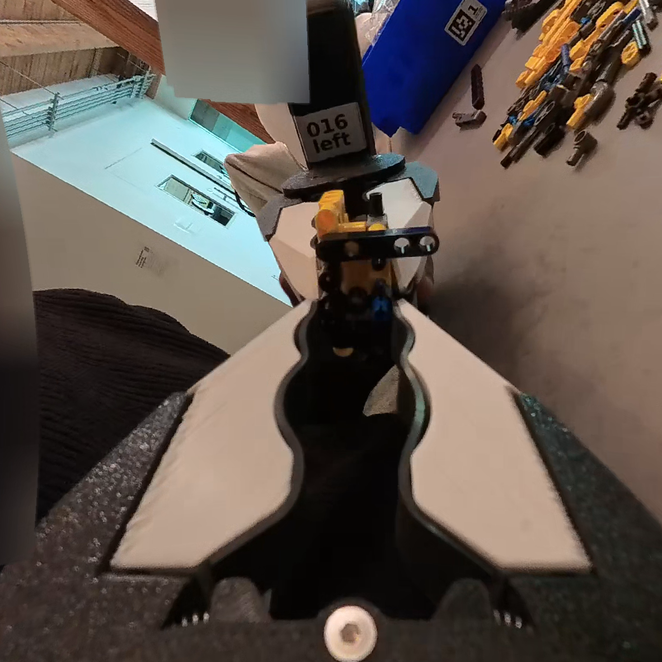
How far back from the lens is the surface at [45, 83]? The camera is 477.5 centimetres from the surface at [45, 83].
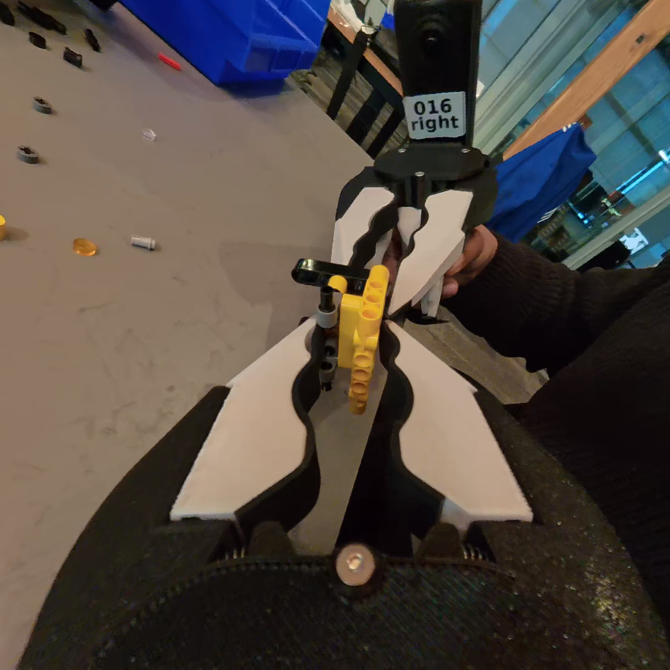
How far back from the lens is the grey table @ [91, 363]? The camera is 13.6 centimetres from the grey table @ [91, 363].
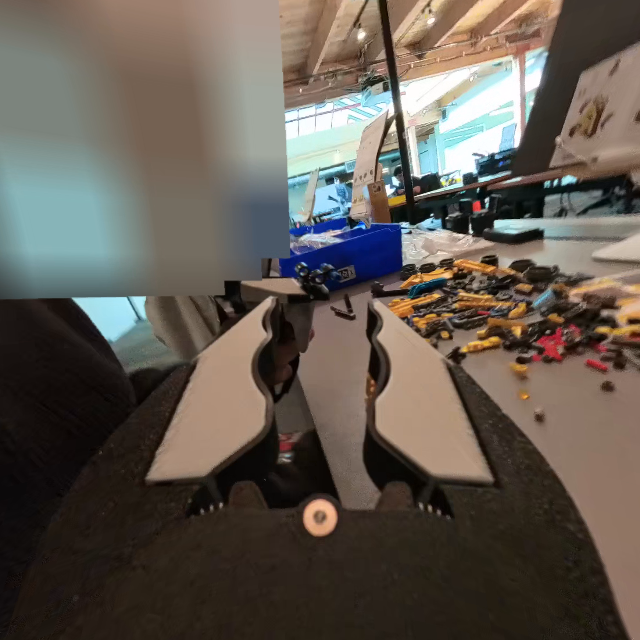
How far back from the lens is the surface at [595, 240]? The camera is 52.1 centimetres from the surface at [595, 240].
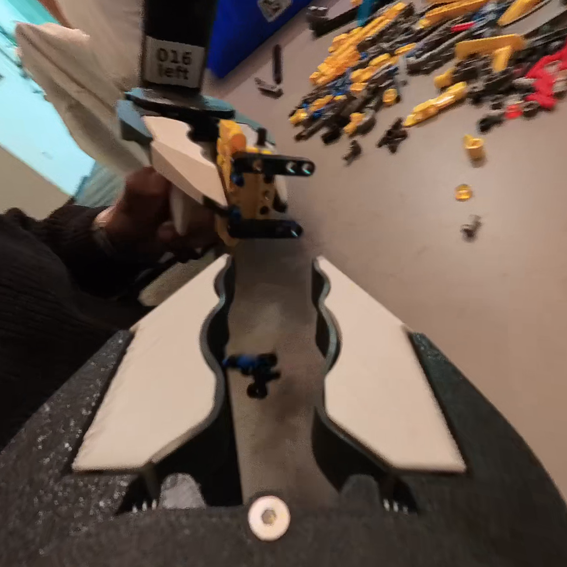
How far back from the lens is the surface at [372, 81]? The camera is 29.5 centimetres from the surface at [372, 81].
